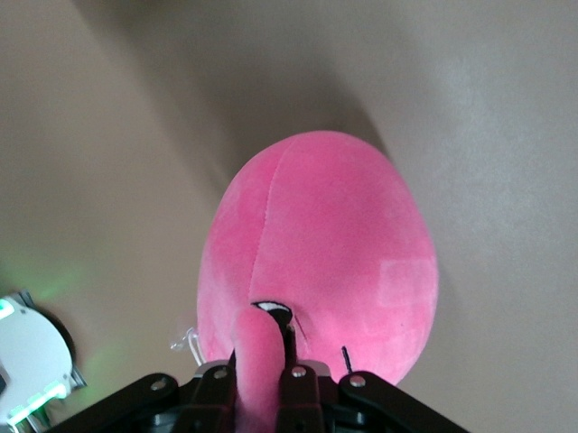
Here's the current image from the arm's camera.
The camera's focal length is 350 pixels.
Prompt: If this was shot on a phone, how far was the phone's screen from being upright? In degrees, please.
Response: 65°

